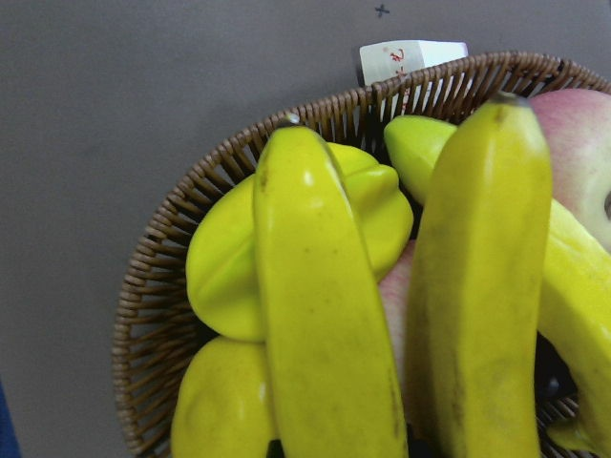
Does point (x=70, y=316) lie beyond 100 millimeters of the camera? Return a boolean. true
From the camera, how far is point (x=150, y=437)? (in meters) about 0.187 meters
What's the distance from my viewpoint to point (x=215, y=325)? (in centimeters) about 17.8 centimeters
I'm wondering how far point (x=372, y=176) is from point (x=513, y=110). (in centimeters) about 6.5 centimeters
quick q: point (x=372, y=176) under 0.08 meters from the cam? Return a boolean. false
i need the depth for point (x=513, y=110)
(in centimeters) about 12.1 centimeters
